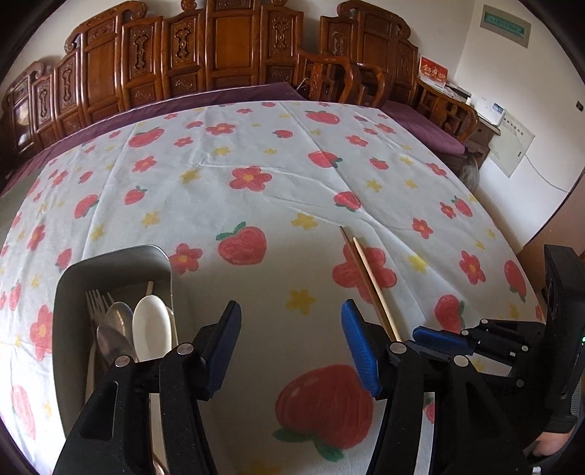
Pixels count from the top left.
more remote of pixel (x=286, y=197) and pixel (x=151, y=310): pixel (x=286, y=197)
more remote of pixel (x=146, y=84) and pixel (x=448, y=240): pixel (x=146, y=84)
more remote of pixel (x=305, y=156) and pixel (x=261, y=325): pixel (x=305, y=156)
